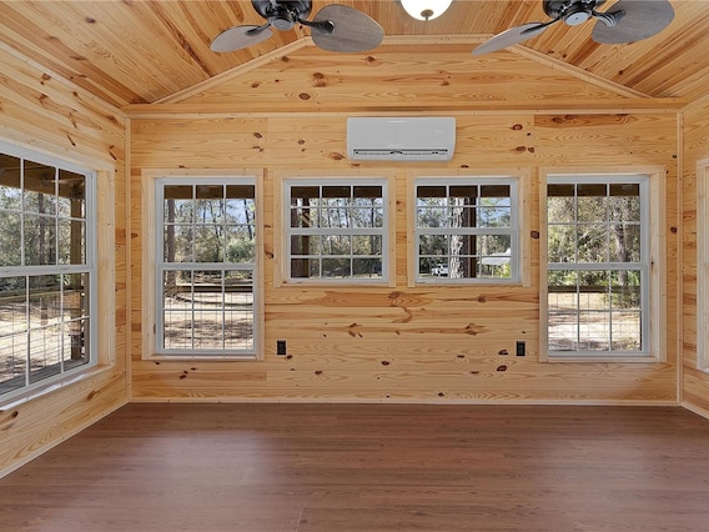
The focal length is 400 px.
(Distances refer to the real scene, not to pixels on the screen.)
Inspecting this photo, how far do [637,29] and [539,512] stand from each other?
2.38 metres

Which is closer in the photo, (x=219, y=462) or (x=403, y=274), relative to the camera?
(x=219, y=462)

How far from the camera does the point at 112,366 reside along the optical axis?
3.31m

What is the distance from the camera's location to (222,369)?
3460mm

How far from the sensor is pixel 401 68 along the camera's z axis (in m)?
3.28

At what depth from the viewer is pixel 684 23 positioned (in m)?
2.35

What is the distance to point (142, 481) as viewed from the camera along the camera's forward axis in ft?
7.39

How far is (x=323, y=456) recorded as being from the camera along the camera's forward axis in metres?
2.47

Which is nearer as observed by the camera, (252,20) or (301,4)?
(301,4)

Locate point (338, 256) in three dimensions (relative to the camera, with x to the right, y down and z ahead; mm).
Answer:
(-130, -82, 3466)

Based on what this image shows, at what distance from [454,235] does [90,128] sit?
2.95 meters

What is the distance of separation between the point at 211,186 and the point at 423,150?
1841mm

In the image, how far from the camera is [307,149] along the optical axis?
11.1ft

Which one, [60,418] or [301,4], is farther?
[60,418]

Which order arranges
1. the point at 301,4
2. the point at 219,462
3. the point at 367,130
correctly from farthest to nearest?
the point at 367,130
the point at 219,462
the point at 301,4

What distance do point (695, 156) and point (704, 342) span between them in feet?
4.78

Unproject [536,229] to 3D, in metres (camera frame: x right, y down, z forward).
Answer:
(1.52, -0.31, 3.28)

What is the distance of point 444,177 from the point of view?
3344 millimetres

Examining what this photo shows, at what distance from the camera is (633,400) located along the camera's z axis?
3217mm

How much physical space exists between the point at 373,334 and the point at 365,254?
2.25ft

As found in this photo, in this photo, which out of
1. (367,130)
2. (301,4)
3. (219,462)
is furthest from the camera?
(367,130)

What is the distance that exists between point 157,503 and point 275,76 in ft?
10.1

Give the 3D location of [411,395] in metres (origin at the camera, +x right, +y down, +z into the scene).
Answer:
(0.48, 1.08, 3.35)
